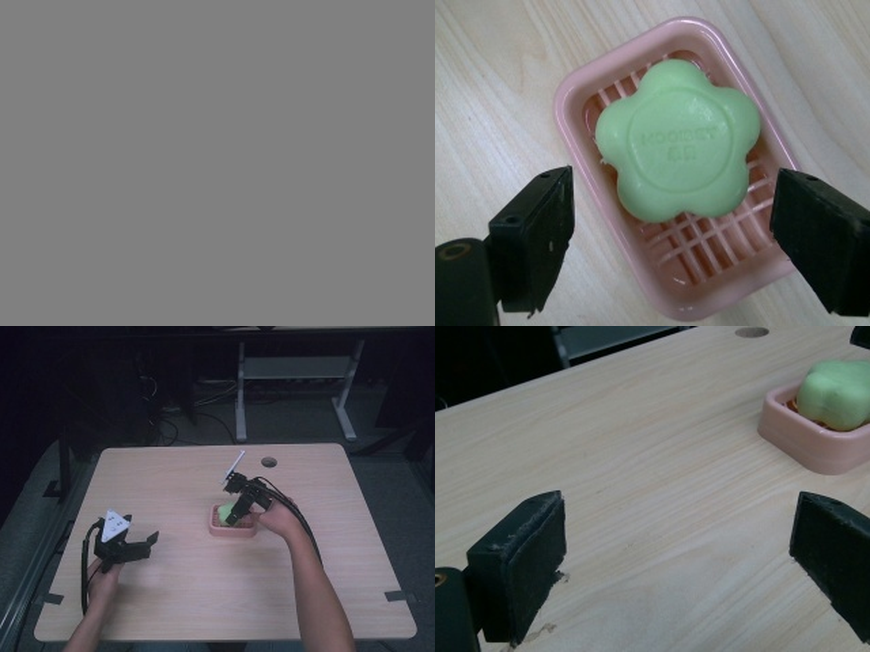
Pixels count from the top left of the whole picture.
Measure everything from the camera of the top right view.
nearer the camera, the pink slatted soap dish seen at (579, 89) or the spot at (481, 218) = pink slatted soap dish seen at (579, 89)
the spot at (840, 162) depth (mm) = 157
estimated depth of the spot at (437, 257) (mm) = 59
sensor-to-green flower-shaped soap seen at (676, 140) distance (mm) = 108
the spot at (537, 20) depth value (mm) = 167
